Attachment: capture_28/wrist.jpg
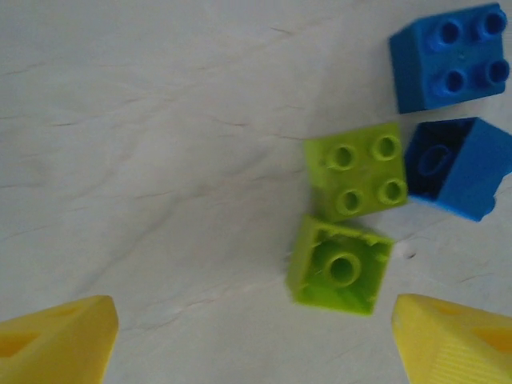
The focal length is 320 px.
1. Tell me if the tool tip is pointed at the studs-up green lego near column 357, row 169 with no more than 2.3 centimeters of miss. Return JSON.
{"result": false}
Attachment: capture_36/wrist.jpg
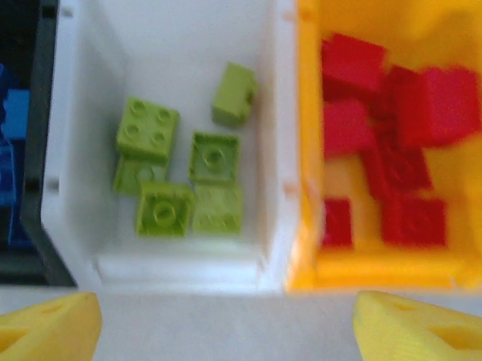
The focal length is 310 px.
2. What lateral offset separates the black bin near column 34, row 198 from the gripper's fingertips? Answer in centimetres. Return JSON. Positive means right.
{"right_cm": -8.9}
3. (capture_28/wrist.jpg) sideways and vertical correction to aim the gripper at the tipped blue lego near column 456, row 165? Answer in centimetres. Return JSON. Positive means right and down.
{"right_cm": 6.8, "down_cm": -3.5}
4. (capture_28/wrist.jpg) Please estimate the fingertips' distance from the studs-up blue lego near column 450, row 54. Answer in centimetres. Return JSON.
{"result_cm": 11.0}
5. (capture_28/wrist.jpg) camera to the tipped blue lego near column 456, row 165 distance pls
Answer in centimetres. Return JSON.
{"result_cm": 10.4}
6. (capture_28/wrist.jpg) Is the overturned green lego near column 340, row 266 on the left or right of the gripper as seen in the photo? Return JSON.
{"result": "right"}
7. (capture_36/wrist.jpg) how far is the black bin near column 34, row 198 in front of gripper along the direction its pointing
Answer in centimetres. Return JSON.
{"result_cm": 6.0}
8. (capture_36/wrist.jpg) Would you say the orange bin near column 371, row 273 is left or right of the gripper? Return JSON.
{"result": "right"}
